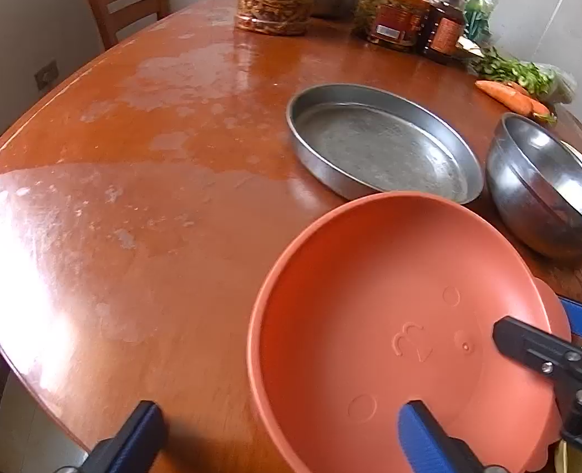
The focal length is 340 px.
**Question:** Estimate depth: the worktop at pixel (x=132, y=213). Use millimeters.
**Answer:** It's 167 millimetres away.

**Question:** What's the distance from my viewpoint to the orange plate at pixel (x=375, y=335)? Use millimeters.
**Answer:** 139 millimetres, roughly.

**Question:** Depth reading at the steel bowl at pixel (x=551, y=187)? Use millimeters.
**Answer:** Depth: 151 millimetres.

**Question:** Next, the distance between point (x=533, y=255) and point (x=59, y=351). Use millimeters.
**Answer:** My estimate is 293 millimetres.

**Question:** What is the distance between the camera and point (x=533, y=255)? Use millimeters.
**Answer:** Approximately 204 millimetres.

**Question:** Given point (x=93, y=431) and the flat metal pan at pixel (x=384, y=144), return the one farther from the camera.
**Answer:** The flat metal pan at pixel (x=384, y=144) is more distant.

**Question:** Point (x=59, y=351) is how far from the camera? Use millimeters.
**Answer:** Its depth is about 115 millimetres.

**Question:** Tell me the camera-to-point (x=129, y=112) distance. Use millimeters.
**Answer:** Depth: 230 millimetres.

